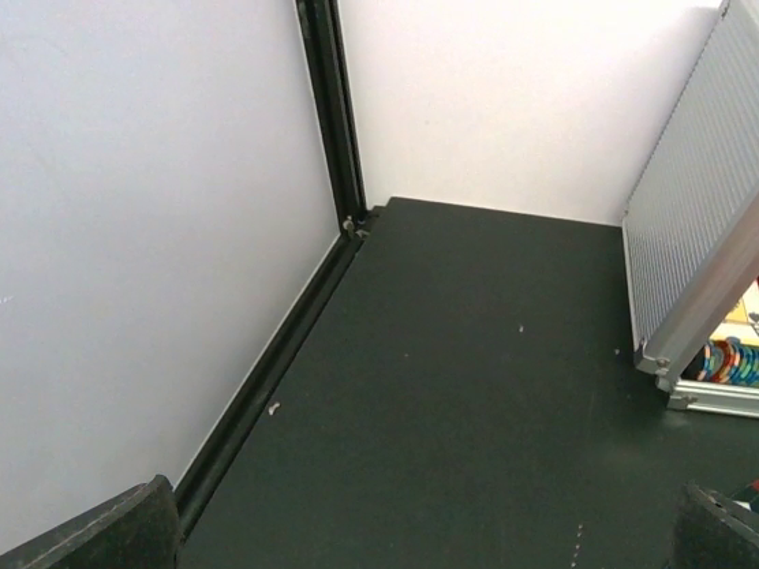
What's the planar correction from the current tool axis to the case near (x=758, y=137) (centimetres)? Positive means right and up.
+18.4, +4.1
Guess how far the case near (x=758, y=137) is from the lens. Use centimetres.
29.7
